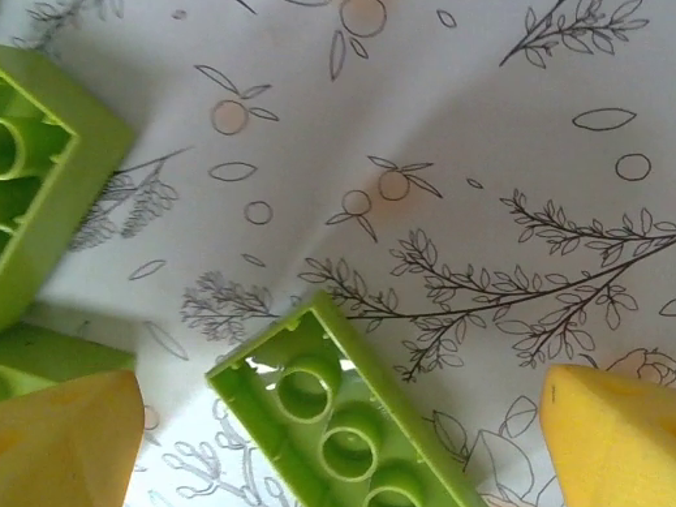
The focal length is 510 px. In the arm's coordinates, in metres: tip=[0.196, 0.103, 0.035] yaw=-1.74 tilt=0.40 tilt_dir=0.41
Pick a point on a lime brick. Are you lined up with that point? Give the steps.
Lime brick: at (365, 456)
Going straight down, the gripper lands at: (356, 363)
Offset right in the picture ≈ 0.001 m
Offset up in the picture ≈ -0.024 m
Picture right, in the arm's axes = (cos(yaw), sin(yaw)) = (cos(-1.74), sin(-1.74)) = (-0.168, -0.986)
Picture up, in the arm's axes = (-sin(yaw), cos(yaw)) = (0.986, -0.168)
Move = offset right × picture right + offset up × picture up = 0.001 × (-0.168, -0.986) + (-0.024) × (0.986, -0.168) = (-0.024, 0.003) m
Goal = tip + move = (0.196, 0.103) + (-0.024, 0.003) = (0.172, 0.106) m
Length of the move = √((-0.024)² + 0.003²) = 0.024 m
Lined up (within 0.02 m)? 0.024 ≥ 0.02, so no
